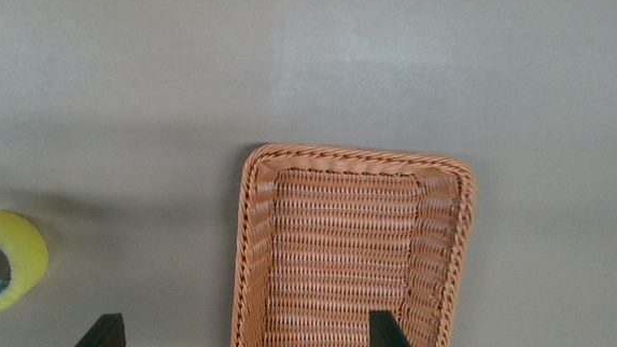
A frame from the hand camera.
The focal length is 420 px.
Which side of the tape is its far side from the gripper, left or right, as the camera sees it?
Left
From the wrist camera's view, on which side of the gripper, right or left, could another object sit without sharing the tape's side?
Right
